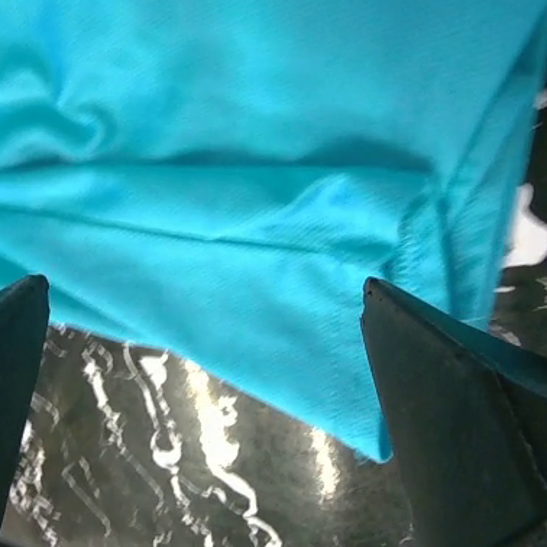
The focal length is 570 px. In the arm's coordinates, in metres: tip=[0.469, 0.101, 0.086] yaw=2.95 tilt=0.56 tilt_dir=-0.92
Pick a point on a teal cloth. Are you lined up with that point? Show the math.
Teal cloth: pixel (207, 123)
Spot straight below the gripper: (278, 191)
Gap right in the image ≈ -0.031 m
Gap up in the image ≈ 0.017 m
Image right, in the arm's axes = (cos(yaw), sin(yaw)) = (cos(2.95), sin(2.95)) = (-0.982, 0.190)
Image up, in the arm's axes = (-sin(yaw), cos(yaw)) = (-0.190, -0.982)
Move = gap right × image right + gap up × image up = -0.031 × (-0.982, 0.190) + 0.017 × (-0.190, -0.982) = (0.027, -0.023) m
Target = tip + move = (0.469, 0.101) + (0.027, -0.023) = (0.496, 0.078) m
Distance to move = √(0.027² + (-0.023)²) = 0.035 m
Lined up (within 0.02 m)? 0.035 ≥ 0.02, so no
